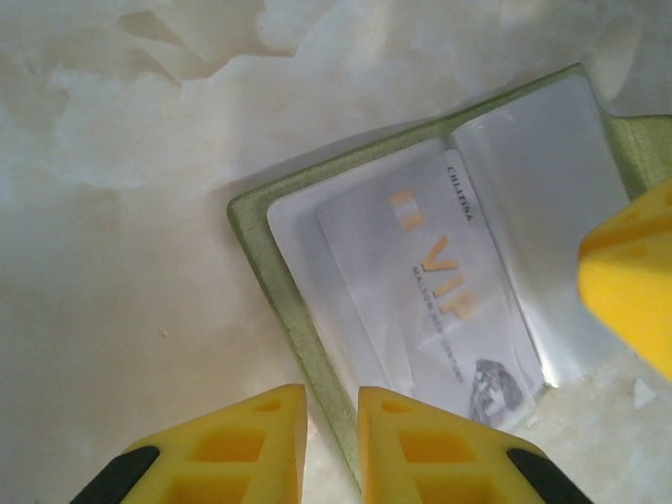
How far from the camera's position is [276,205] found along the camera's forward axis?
0.112 meters

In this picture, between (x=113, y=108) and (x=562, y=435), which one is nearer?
(x=113, y=108)

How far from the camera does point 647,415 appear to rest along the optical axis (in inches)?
6.84

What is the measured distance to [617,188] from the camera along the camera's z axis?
16.0 cm

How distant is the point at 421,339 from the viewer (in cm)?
12.1

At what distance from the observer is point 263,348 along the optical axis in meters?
0.114

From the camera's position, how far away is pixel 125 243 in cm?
10.3

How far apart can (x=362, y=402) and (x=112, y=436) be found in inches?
2.51

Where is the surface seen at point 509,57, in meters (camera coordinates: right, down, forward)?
(0.068, -0.075, 0.154)

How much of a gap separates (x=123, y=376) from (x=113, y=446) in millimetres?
17

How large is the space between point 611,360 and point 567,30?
13.6 centimetres

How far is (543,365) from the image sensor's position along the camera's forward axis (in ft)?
0.456

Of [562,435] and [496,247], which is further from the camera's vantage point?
[562,435]

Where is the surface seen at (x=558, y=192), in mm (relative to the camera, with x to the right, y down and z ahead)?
(81, -22, 145)

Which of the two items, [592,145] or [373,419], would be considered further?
[592,145]

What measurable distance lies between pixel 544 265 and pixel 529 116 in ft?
0.173

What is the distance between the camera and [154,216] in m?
0.106

